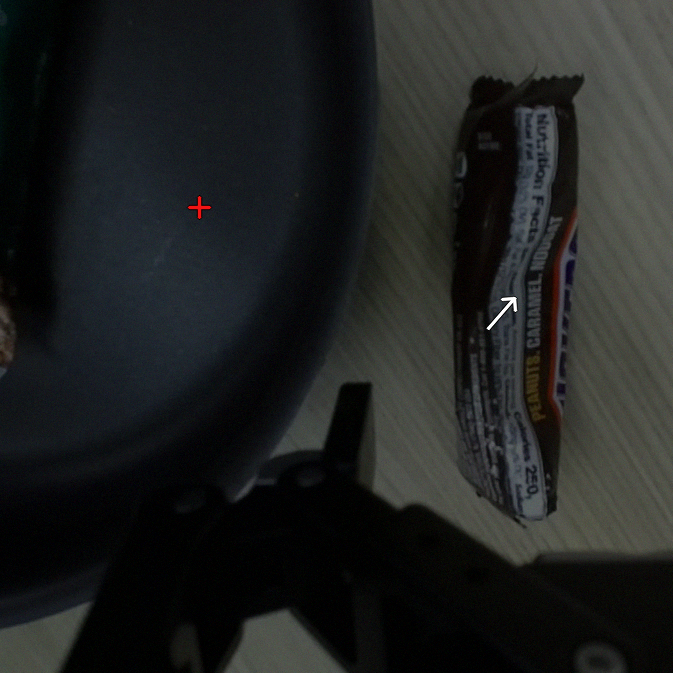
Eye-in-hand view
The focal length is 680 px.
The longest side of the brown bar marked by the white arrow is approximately 12 centimetres.
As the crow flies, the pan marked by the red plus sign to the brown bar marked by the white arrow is 10 centimetres.
